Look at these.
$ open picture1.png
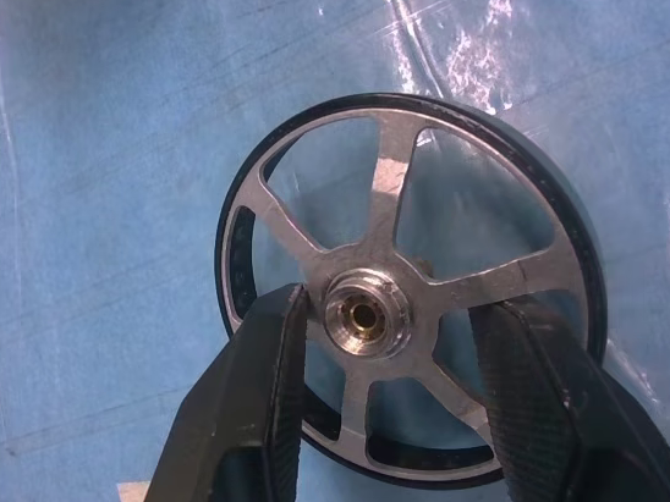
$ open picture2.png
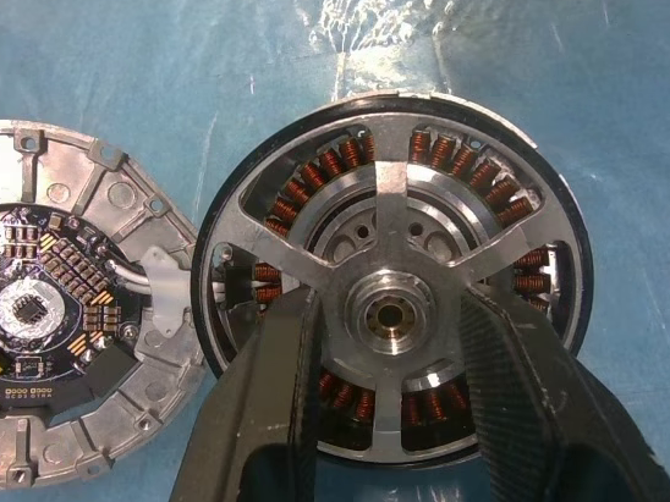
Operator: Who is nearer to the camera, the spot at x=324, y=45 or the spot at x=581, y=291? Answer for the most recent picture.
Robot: The spot at x=581, y=291
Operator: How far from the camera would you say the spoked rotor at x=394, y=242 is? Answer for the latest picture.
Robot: Around 10.1 centimetres
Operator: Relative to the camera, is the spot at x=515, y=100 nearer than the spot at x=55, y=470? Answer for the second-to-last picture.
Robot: Yes
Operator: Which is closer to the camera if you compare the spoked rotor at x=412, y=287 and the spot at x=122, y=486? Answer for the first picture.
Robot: The spoked rotor at x=412, y=287
